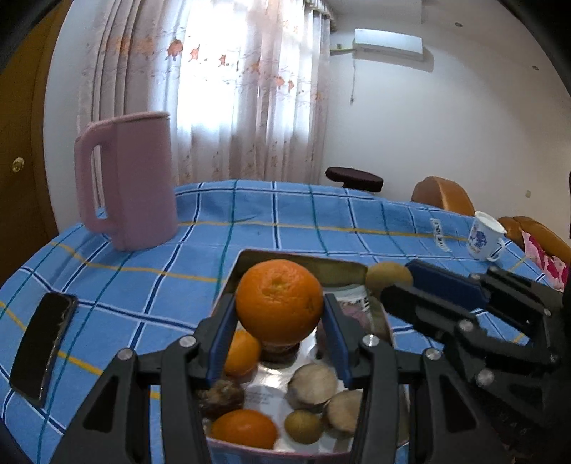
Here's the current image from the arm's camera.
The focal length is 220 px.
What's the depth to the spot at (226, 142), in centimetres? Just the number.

119.6

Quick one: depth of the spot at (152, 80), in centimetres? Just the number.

63.0

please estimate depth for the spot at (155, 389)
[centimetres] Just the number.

12.2

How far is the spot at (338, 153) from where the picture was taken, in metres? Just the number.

2.392

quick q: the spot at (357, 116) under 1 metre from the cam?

Nope

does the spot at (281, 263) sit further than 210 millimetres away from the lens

Nope

